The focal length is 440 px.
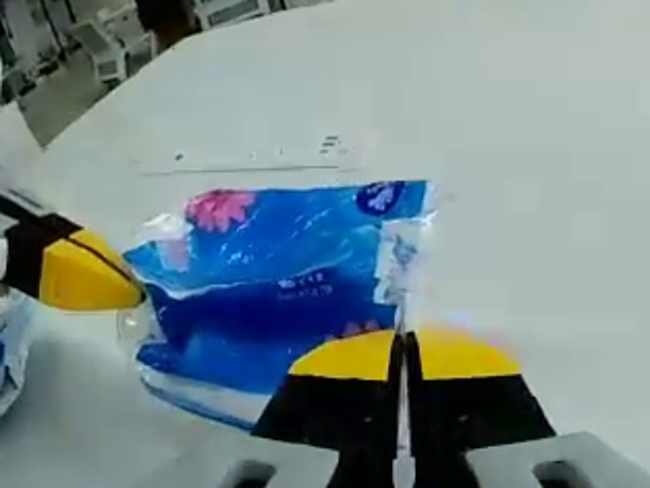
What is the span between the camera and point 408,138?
361 millimetres

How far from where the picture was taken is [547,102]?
1.075ft

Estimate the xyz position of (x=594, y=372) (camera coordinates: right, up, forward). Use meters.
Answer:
(0.120, -0.068, 0.172)

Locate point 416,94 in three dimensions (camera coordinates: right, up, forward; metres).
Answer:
(0.091, 0.149, 0.414)

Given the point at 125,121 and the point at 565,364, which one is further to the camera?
the point at 125,121

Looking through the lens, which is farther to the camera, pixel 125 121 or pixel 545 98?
pixel 125 121

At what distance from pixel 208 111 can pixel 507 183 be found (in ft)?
1.423

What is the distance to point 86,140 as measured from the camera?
69.0cm

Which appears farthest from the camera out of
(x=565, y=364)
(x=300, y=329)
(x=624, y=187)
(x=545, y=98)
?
(x=545, y=98)

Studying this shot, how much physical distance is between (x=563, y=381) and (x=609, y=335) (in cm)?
3.4

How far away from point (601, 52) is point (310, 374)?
0.440m

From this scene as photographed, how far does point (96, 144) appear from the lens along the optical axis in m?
0.652

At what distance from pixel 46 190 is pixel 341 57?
1.637 feet

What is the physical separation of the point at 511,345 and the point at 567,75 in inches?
11.33

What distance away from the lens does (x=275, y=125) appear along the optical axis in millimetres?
466

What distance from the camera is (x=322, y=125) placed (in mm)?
429

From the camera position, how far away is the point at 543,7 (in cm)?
48.0

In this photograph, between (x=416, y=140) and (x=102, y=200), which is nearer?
(x=416, y=140)

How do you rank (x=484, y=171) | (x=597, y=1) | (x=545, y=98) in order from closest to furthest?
(x=484, y=171) → (x=545, y=98) → (x=597, y=1)

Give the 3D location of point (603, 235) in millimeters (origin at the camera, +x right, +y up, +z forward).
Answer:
(159, -3, 220)

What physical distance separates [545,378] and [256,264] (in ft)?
0.456

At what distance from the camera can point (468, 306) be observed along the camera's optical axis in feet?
0.749

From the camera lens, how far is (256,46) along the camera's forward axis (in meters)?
0.741
